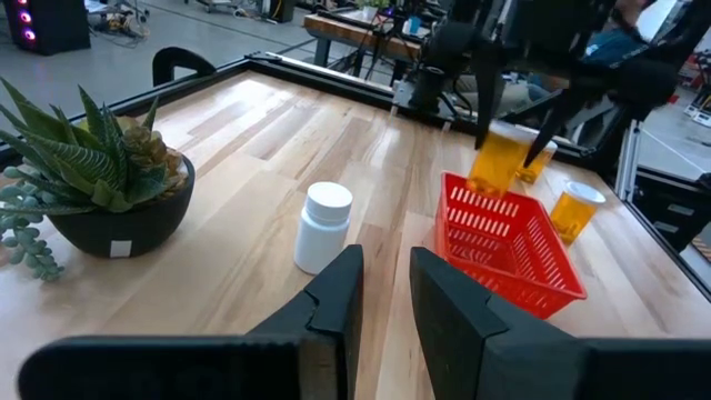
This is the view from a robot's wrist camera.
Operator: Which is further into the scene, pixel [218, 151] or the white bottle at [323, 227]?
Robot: Pixel [218, 151].
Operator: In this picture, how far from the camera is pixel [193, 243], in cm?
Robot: Looks like 30.1cm.
